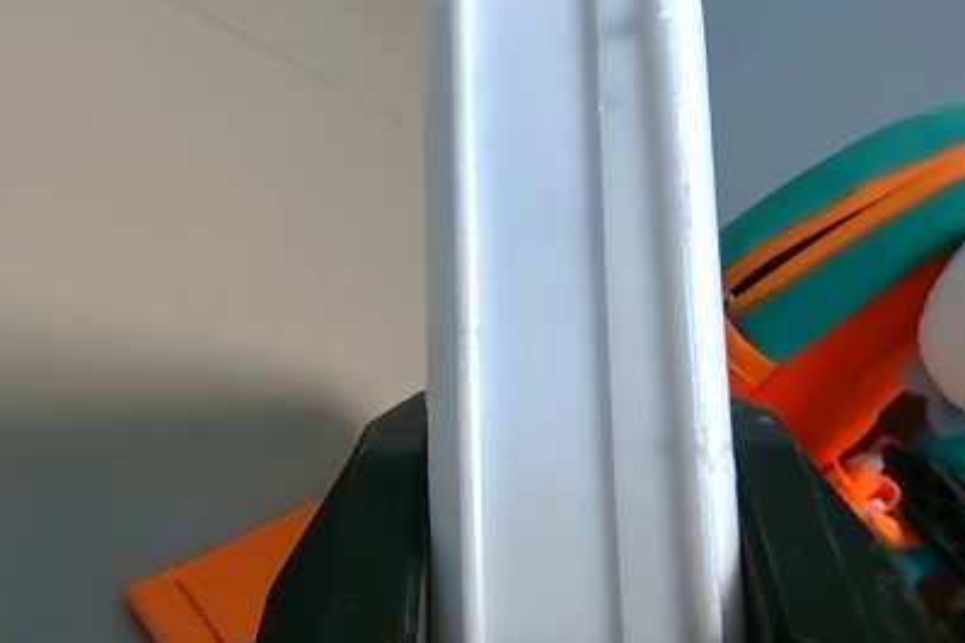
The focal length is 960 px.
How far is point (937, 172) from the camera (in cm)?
39.0
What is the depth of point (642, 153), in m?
0.092
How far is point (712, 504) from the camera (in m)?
0.087
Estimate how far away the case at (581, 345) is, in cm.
9.1
